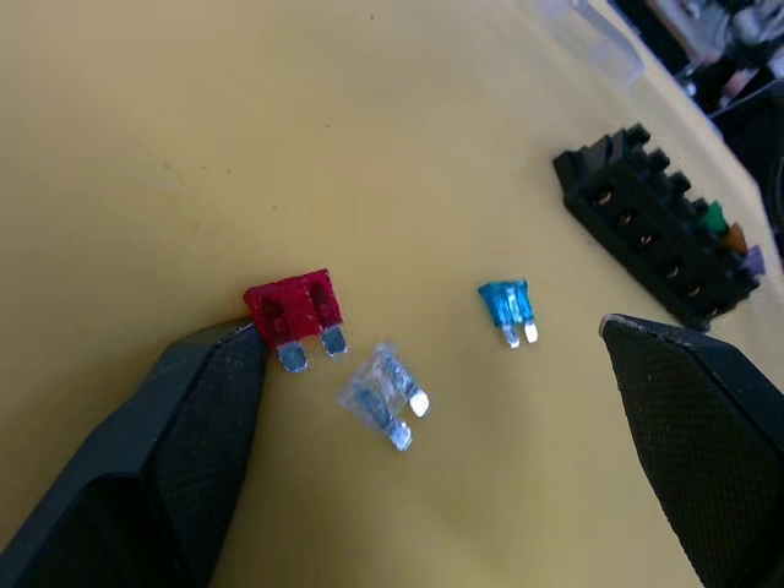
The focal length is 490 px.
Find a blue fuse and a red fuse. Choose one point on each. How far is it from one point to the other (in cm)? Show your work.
Blue fuse: pixel (507, 300), depth ≈ 14.2 cm
Red fuse: pixel (292, 309), depth ≈ 9.9 cm
Offset in the image plane ≈ 5.4 cm
Depth offset = 14.2 − 9.9 = 4.3 cm
Straight-line distance = √(offset in the image plane² + depth offset²) = √(5.4² + 4.3²) = 6.9 cm
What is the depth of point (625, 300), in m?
0.207
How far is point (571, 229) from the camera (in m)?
0.206
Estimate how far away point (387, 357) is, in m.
0.111
